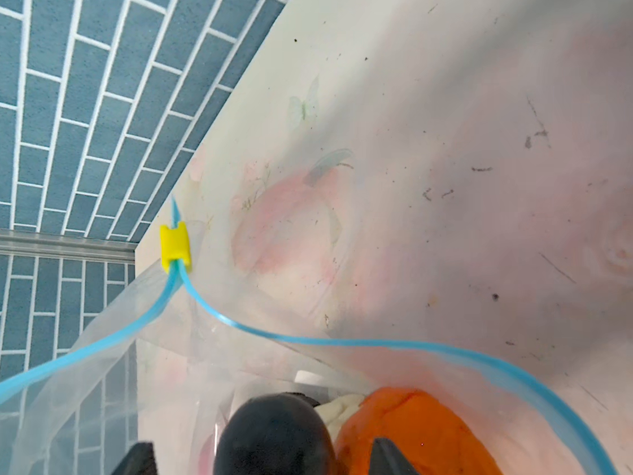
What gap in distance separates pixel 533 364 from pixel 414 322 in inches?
2.34

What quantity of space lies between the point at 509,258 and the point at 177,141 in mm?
473

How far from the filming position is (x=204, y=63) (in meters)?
0.440

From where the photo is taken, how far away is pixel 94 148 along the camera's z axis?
503 mm

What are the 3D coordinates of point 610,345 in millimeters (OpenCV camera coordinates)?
(109, 38, 164)

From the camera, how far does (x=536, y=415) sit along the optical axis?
0.586 feet

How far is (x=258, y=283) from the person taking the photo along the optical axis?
1.161 ft

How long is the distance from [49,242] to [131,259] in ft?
0.514

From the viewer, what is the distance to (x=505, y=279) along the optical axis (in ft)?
0.639

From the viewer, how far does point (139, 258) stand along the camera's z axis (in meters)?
0.690

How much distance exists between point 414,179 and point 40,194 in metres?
0.592

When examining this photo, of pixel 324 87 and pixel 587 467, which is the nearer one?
pixel 587 467

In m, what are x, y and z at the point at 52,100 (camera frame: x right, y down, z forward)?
(-0.320, -0.156, 0.419)

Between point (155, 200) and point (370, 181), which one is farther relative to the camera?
point (155, 200)

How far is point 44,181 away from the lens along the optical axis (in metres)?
0.532

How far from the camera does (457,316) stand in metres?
0.209

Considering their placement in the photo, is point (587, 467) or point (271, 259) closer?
point (587, 467)
